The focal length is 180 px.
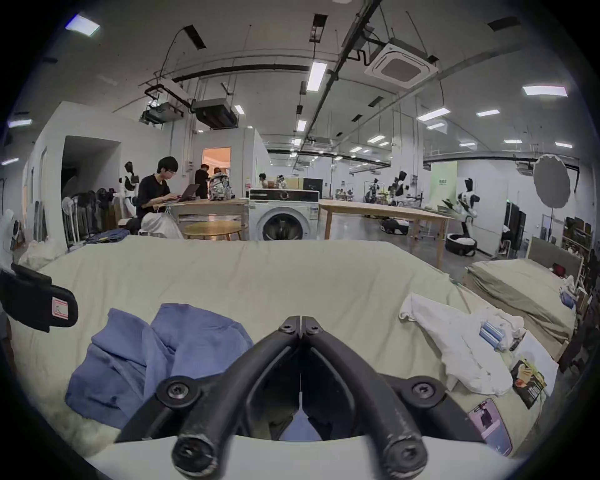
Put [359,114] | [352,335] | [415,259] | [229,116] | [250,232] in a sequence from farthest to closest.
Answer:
[359,114], [229,116], [250,232], [415,259], [352,335]

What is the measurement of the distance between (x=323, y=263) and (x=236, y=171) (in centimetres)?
620.2

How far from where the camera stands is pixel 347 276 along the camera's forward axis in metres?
0.590

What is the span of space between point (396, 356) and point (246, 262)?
22.61 inches

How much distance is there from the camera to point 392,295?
0.472 m

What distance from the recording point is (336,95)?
5771 mm

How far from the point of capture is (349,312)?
406 mm

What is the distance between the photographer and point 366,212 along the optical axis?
1.545 meters

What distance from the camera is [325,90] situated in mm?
3541

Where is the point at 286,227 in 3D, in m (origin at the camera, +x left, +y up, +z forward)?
(0.119, 0.109, 1.551)

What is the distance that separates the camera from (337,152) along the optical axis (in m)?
7.619

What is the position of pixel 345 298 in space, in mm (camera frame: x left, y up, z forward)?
(-124, -161, 461)

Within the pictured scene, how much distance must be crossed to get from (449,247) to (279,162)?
7441 mm

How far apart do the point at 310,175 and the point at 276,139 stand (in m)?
2.408

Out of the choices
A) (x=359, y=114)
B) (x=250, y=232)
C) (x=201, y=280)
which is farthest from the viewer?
(x=359, y=114)

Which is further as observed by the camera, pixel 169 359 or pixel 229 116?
pixel 229 116

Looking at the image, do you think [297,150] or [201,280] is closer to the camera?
[201,280]

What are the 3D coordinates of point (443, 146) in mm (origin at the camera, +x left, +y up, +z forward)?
(-6646, 4330, 5704)

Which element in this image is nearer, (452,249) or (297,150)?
(452,249)

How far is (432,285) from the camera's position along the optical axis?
0.516m

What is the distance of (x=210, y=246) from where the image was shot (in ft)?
2.627

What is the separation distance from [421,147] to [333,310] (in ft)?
24.925

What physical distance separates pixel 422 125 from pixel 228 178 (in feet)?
24.609
